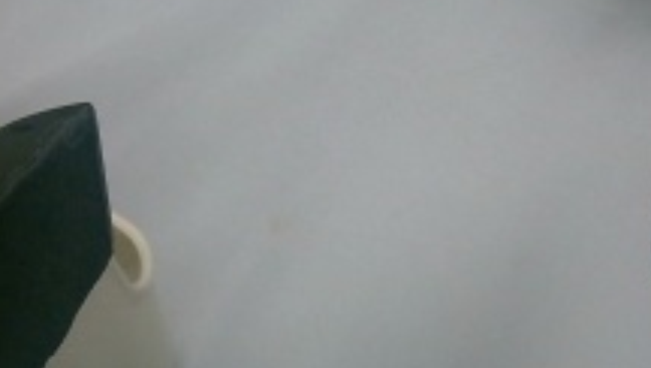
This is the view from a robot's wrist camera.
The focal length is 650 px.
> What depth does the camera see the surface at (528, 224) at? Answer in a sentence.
The picture puts the surface at (528, 224) at a depth of 9.1 inches.
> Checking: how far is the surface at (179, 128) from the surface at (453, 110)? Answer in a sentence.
A string stretched from the surface at (179, 128) to the surface at (453, 110) would measure 4.8 inches.
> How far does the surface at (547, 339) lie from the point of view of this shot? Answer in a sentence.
The distance between the lens and the surface at (547, 339) is 7.8 inches.
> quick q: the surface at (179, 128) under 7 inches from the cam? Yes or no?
No.
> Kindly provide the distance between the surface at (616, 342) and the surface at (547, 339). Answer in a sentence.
The surface at (616, 342) and the surface at (547, 339) sit about 0.8 inches from each other.
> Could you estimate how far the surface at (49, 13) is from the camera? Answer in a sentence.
By my estimate, the surface at (49, 13) is 15.1 inches from the camera.
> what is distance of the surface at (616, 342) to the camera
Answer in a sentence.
Along the camera's viewing axis, the surface at (616, 342) is 7.7 inches out.
